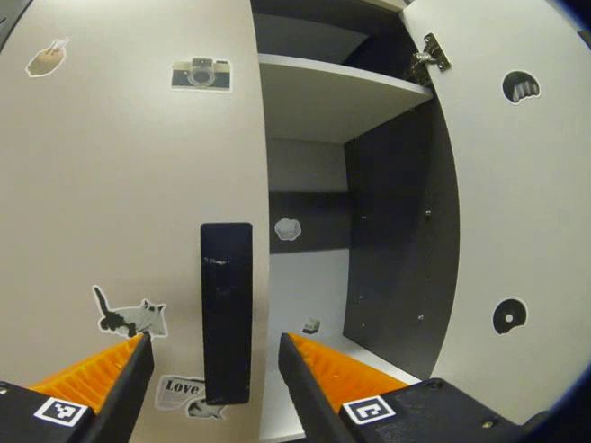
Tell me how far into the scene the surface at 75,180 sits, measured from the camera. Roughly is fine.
approx. 14 cm
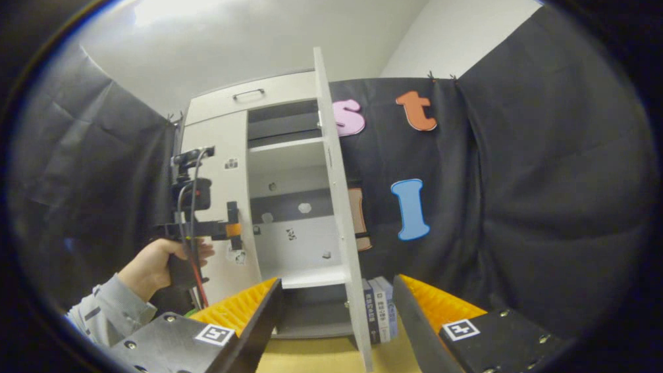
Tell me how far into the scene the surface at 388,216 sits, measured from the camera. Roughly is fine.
approx. 87 cm
